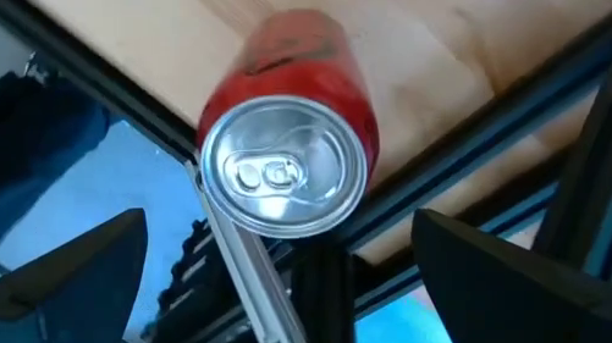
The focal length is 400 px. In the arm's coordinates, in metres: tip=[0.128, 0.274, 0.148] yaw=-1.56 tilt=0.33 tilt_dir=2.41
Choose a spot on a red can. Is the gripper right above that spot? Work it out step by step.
Red can: pixel (287, 134)
Where the gripper would land: (302, 165)
Offset right in the picture ≈ -0.006 m
Offset up in the picture ≈ 0.010 m
Picture right, in the arm's axes = (cos(yaw), sin(yaw)) = (cos(-1.56), sin(-1.56)) = (0.011, -1.000)
Picture up, in the arm's axes = (-sin(yaw), cos(yaw)) = (1.000, 0.011)
Move = offset right × picture right + offset up × picture up = -0.006 × (0.011, -1.000) + 0.010 × (1.000, 0.011) = (0.010, 0.006) m
Target = tip + move = (0.128, 0.274) + (0.010, 0.006) = (0.138, 0.280) m
Length of the move = √(0.010² + 0.006²) = 0.012 m
Lined up (within 0.02 m)? 0.012 < 0.02, so yes
